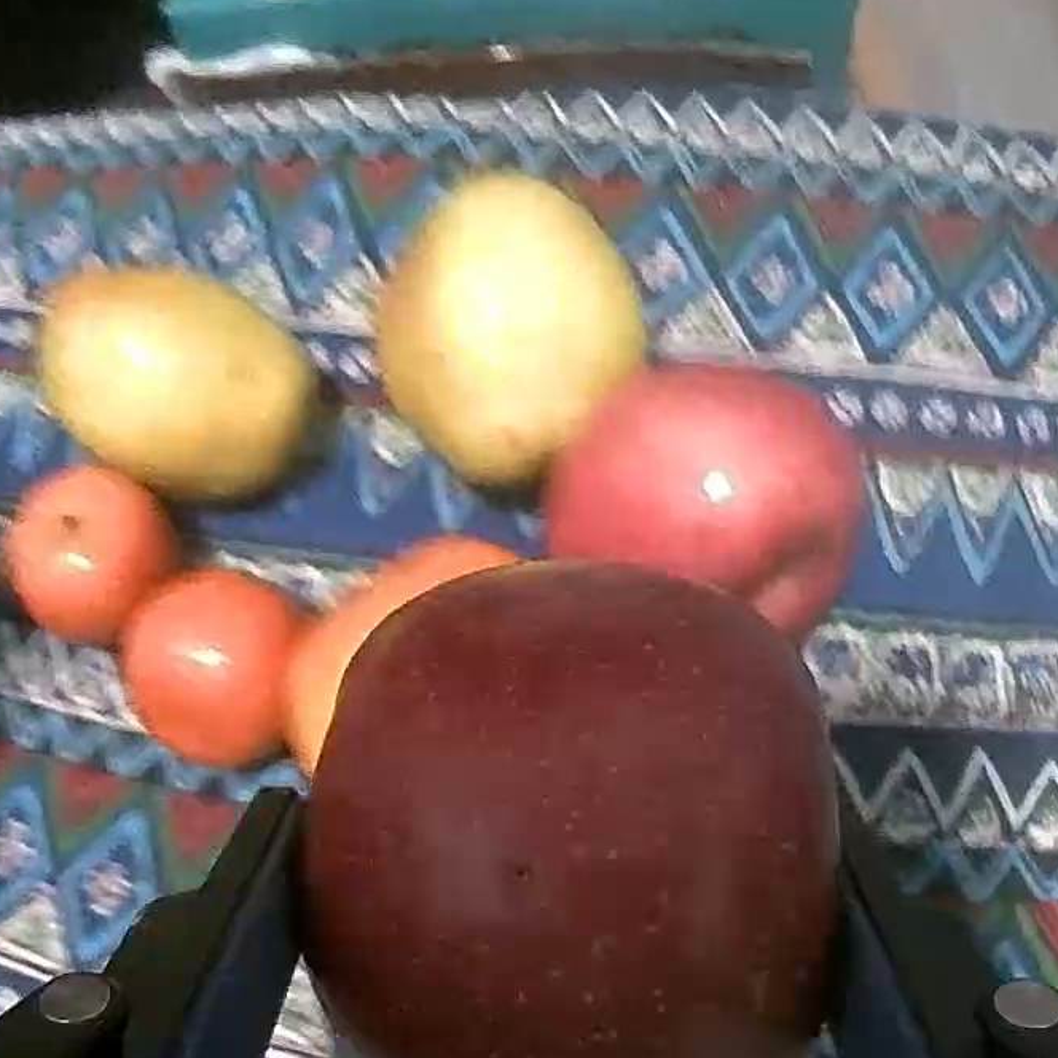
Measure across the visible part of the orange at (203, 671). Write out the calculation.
Actual span ≈ 4.5 cm
Edge pixels: (188, 760), (222, 568)
Apparent span = √((222 - 188)² + (760 - 568)²) = 195 px
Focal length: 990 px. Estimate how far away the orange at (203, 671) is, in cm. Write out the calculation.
Distance from the camera = focal length × actual span / apparent span = 990 × 4.5 / 195 = 22.8 cm
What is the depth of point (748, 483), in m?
0.187
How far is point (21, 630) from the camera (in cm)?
25.8
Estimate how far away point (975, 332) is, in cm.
26.9
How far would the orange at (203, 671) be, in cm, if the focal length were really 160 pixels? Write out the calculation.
Distance from the camera = focal length × actual span / apparent span = 160 × 4.5 / 195 = 3.7 cm
